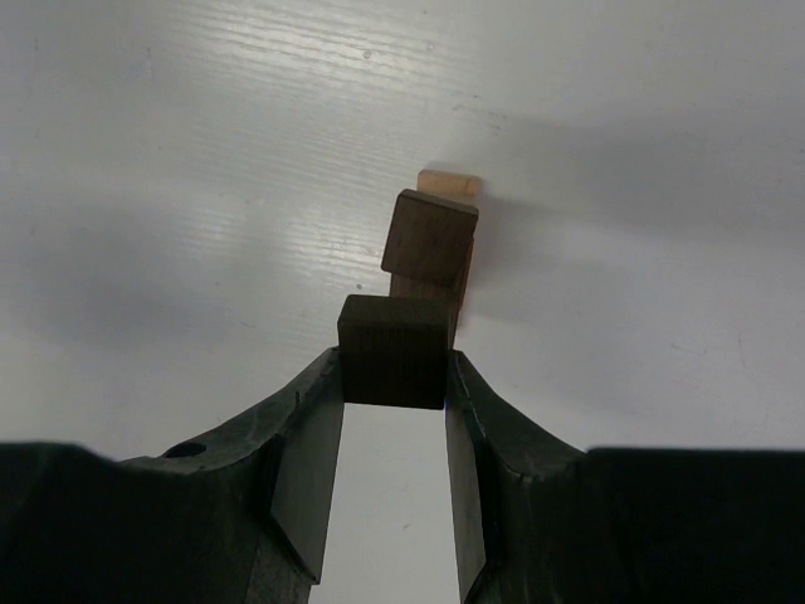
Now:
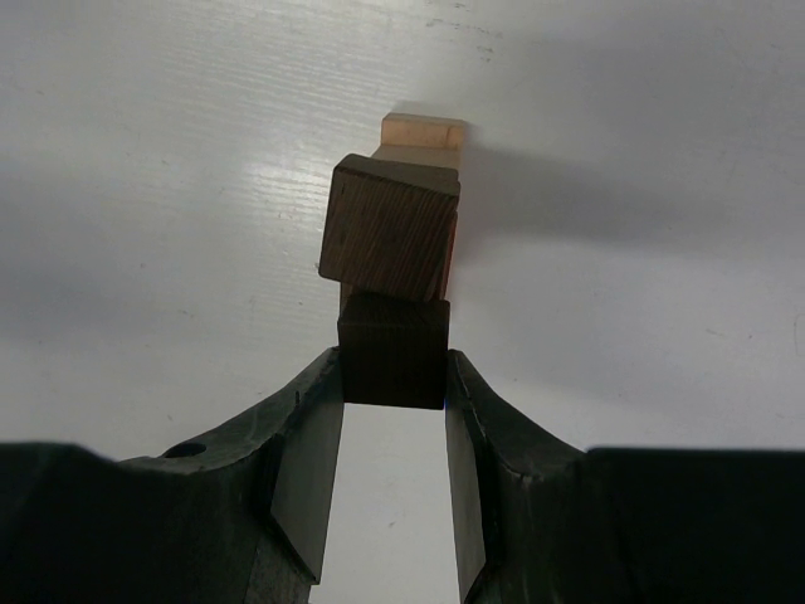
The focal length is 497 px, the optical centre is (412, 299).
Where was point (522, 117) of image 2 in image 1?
[521, 175]
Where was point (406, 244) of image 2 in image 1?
[443, 248]
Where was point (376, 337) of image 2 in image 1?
moved
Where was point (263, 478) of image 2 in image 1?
on the gripper
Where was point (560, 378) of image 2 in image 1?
[553, 386]
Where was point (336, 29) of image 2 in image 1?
[387, 110]
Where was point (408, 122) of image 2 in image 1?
[436, 176]
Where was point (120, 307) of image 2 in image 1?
[192, 319]
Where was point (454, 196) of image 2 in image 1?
[474, 220]
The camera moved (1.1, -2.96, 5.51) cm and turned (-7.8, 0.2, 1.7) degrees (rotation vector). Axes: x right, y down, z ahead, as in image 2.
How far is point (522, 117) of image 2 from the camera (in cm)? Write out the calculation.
In image 1: (521, 175)
Lens distortion: small
Corrected for the turn = (521, 175) rotated by (7.8, -0.2, -1.7) degrees = (519, 97)
Parallax in y = 97 - 117 = -20 px
Pixels from centre = 97 - 299 = -202 px
Depth = (focal length * move down - pixels from centre * move ahead) / parallax = (497 * (-2.96) - (-202) * 5.51) / (-20) = (-1471.12 - (-1113.02)) / (-20) = -358.1 / (-20) = 17.9 cm
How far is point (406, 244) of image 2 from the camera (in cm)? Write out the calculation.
In image 1: (443, 248)
Lens distortion: small
Corrected for the turn = (443, 248) rotated by (7.8, -0.2, -1.7) degrees = (439, 177)
Parallax in y = 177 - 244 = -67 px
Pixels from centre = 177 - 299 = -122 px
Depth = (focal length * move down - pixels from centre * move ahead) / parallax = (497 * (-2.96) - (-122) * 5.51) / (-67) = (-1471.12 - (-672.22)) / (-67) = -798.9 / (-67) = 11.9 cm
